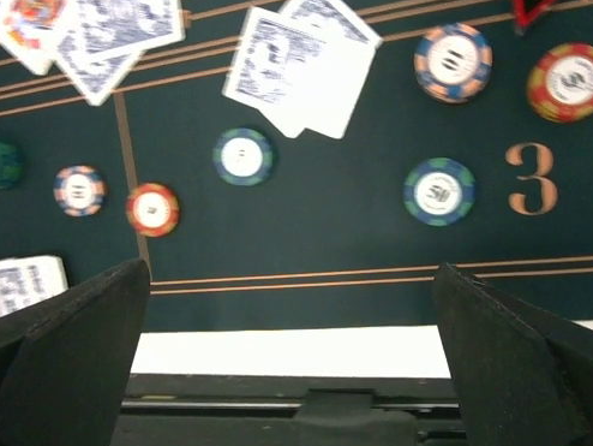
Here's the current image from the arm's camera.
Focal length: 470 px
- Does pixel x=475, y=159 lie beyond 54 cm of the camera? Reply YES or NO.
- NO
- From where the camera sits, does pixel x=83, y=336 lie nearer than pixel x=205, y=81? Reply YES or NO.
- YES
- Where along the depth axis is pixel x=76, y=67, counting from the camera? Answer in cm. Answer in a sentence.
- From the lens, pixel x=76, y=67 is about 36.2 cm away.
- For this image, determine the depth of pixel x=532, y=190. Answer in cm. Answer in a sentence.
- The depth at pixel x=532, y=190 is 29.0 cm.
